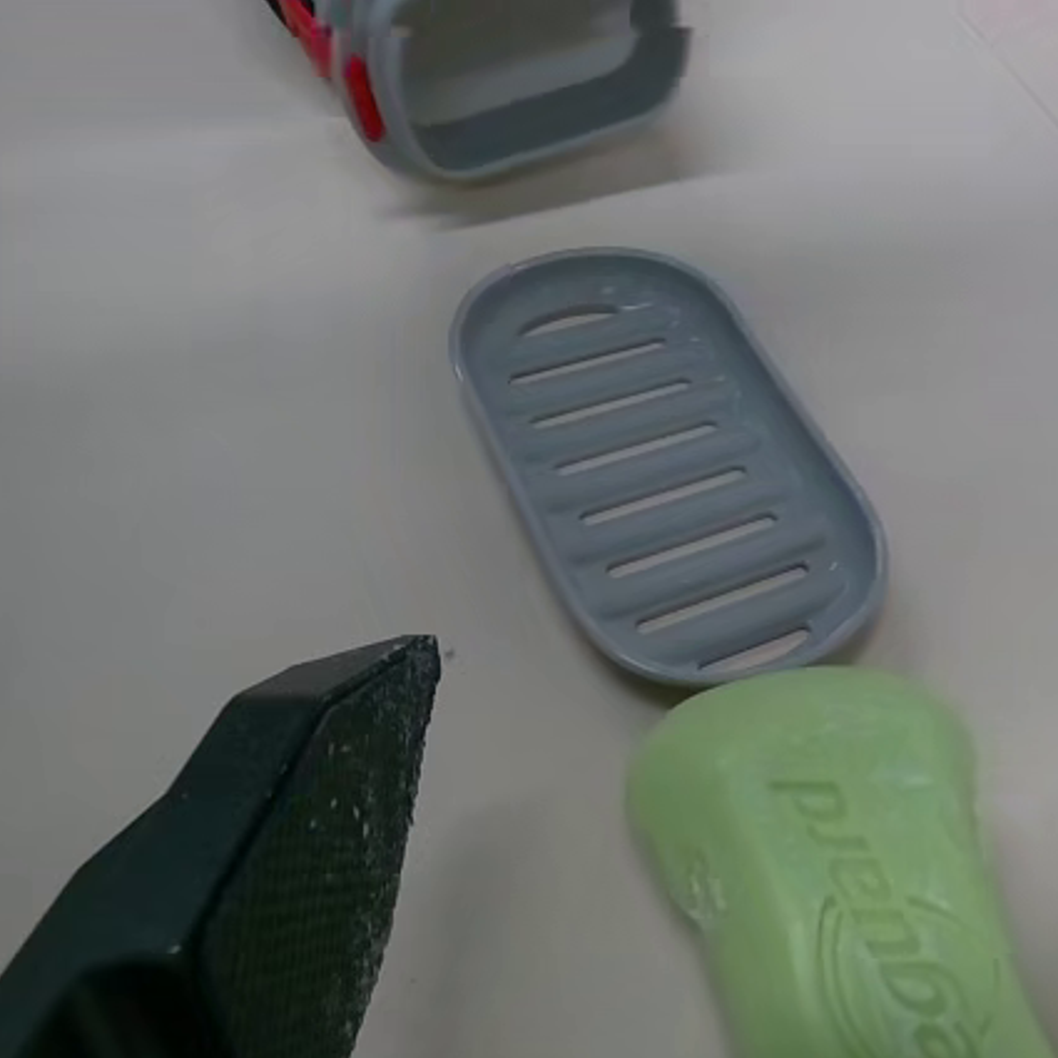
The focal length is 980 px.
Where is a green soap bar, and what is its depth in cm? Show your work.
Location: (805, 820)
Endpoints: (724, 1007), (1003, 913)
Span in the image = sqrt((1003 - 724)^2 + (1007 - 913)^2) = 294 px
Actual span ≈ 3.6 cm
Depth = focal length * actual span / span in the image = 980 * 3.6 / 294 = 12.0 cm
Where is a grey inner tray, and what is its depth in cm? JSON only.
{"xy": [710, 543], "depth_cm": 17.2}
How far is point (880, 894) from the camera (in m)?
0.116
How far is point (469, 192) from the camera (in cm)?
22.1
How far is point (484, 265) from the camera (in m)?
0.209
